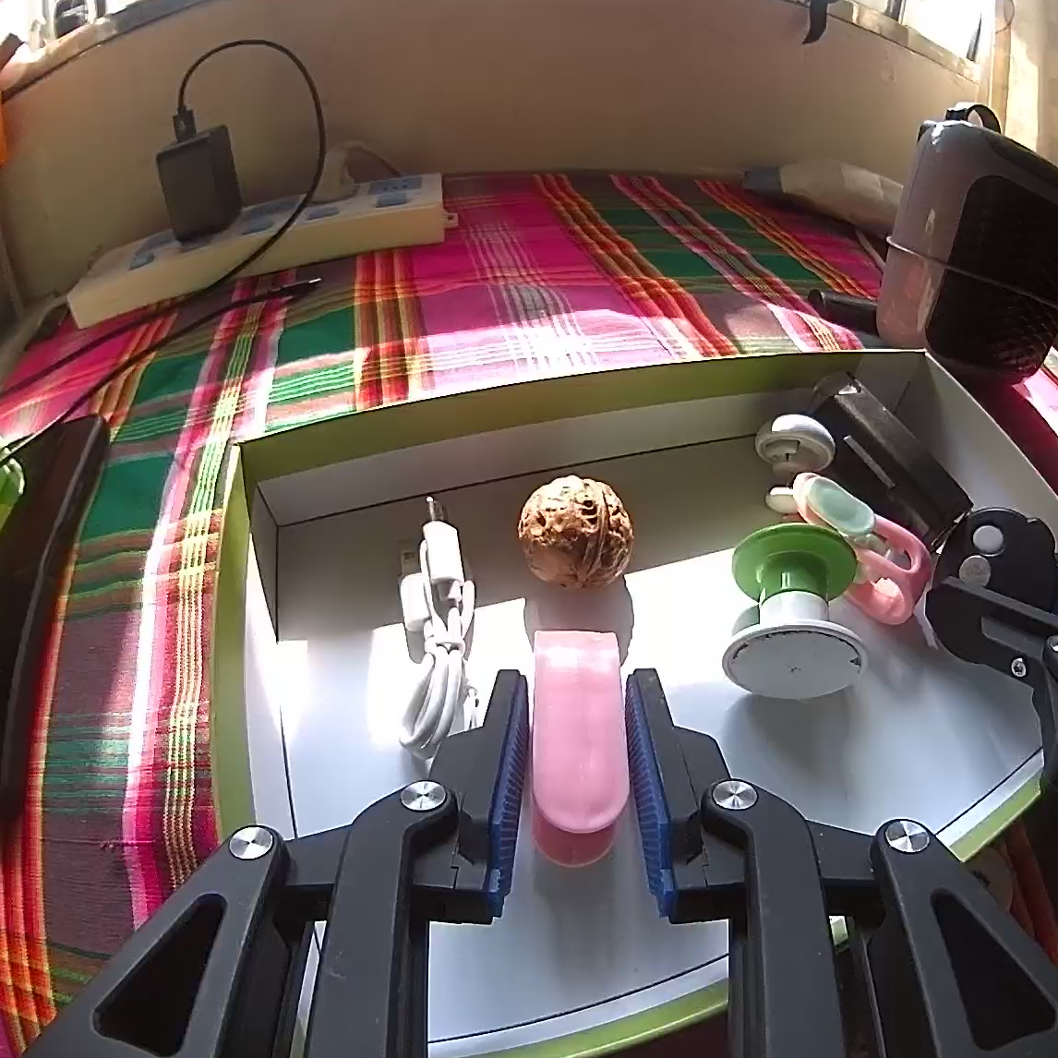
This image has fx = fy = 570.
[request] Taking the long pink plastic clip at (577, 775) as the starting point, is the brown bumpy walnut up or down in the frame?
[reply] up
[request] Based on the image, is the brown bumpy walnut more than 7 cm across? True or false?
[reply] False.
